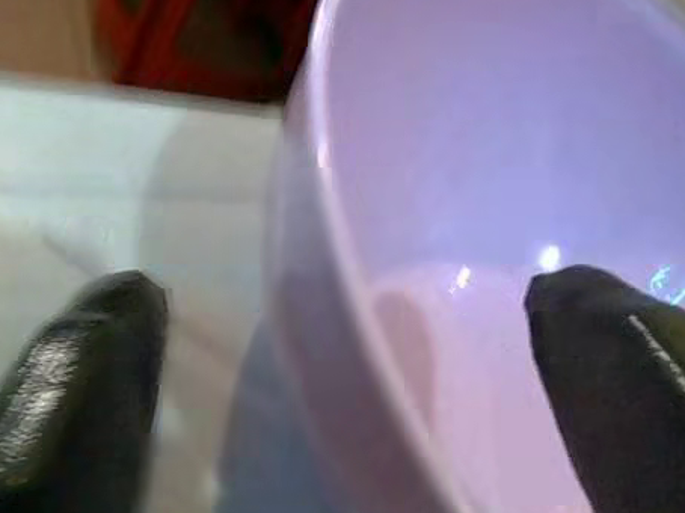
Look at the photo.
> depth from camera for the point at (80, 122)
Its depth is about 0.136 m.
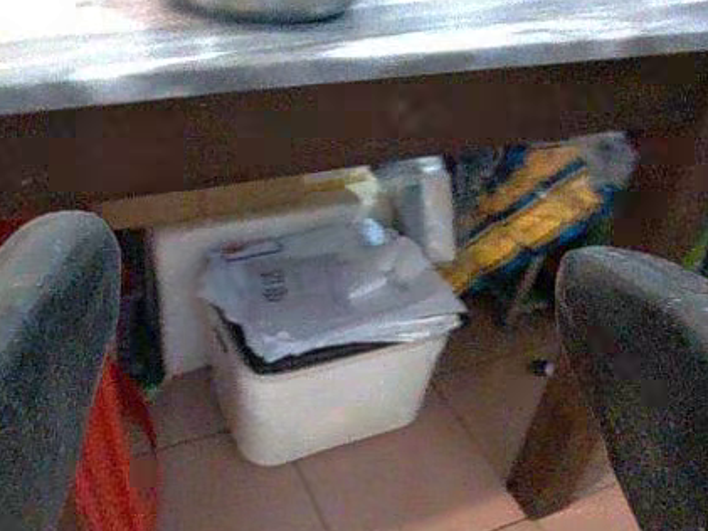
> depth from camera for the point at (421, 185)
Its depth is about 1.058 m.
